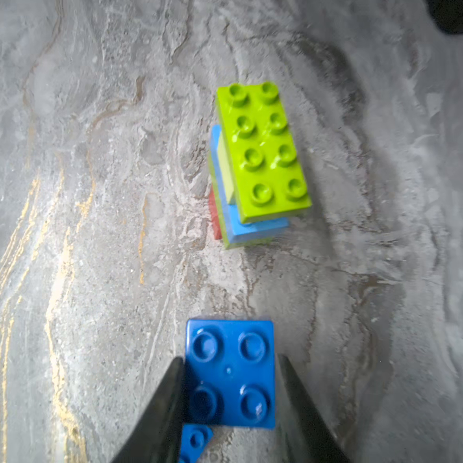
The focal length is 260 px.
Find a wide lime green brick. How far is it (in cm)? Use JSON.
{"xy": [268, 176], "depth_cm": 12.0}
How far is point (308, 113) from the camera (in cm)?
26.6
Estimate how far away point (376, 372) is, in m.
0.210
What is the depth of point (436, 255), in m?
0.248
